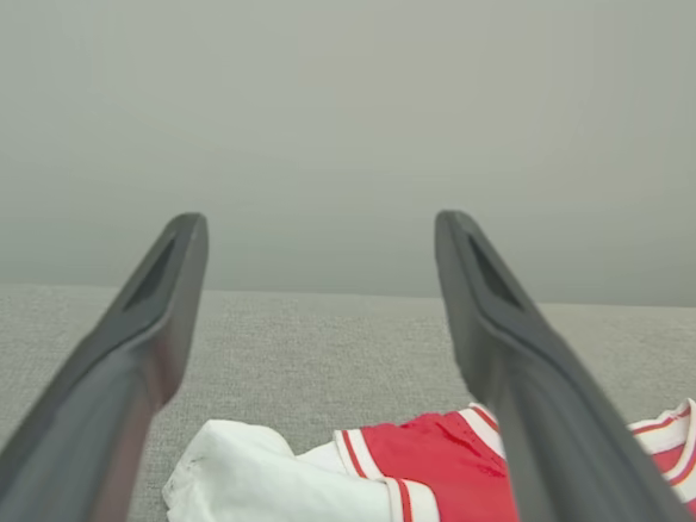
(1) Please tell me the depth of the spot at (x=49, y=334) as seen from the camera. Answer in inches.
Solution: 15.1 in.
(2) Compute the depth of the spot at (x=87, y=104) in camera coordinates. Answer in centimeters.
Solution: 59.4 cm.
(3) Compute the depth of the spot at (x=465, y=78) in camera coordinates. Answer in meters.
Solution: 0.617 m.
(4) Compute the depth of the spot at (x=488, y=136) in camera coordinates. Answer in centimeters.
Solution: 65.3 cm.
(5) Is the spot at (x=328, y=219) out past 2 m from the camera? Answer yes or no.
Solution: No.
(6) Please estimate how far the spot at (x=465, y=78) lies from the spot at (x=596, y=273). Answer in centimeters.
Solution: 31.3 cm.
